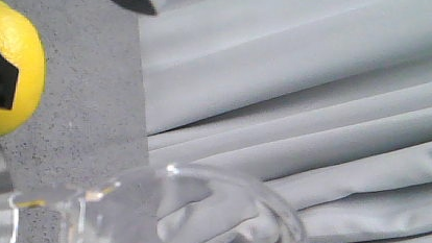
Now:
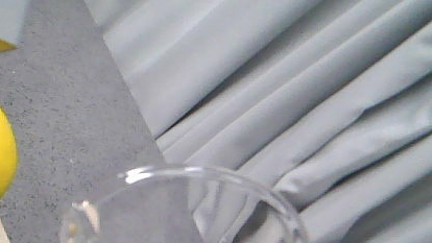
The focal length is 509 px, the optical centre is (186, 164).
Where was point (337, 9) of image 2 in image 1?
[363, 92]
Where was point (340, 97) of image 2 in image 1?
[336, 171]
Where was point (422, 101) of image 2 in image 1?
[406, 206]
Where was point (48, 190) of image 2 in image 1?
[40, 143]
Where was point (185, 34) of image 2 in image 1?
[216, 52]
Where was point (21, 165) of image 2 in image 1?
hidden
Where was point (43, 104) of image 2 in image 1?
[65, 59]
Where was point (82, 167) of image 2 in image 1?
[77, 134]
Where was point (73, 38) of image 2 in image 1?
[113, 8]
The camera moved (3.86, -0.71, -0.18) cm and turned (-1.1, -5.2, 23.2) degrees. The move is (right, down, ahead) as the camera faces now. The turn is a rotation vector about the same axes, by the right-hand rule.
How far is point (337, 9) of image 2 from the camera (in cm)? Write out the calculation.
Match in image 1: (363, 92)
Lens distortion: small
Without the rotation = (363, 92) rotated by (1.1, 5.2, -23.2) degrees = (369, 4)
Parallax in x = 369 - 337 = 32 px
Pixels from centre = 369 - 186 = 183 px
Depth = (focal length * move right - pixels from centre * move ahead) / parallax = (509 * 3.86 - 183 * (-0.18)) / 32 = (1964.74 - (-32.94)) / 32 = 1997.68 / 32 = 62.4 cm
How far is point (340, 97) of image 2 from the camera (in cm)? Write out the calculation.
Match in image 1: (336, 171)
Lens distortion: small
Without the rotation = (336, 171) rotated by (1.1, 5.2, -23.2) degrees = (375, 91)
Parallax in x = 375 - 340 = 35 px
Pixels from centre = 375 - 186 = 189 px
Depth = (focal length * move right - pixels from centre * move ahead) / parallax = (509 * 3.86 - 189 * (-0.18)) / 35 = (1964.74 - (-34.02)) / 35 = 1998.76 / 35 = 57.1 cm
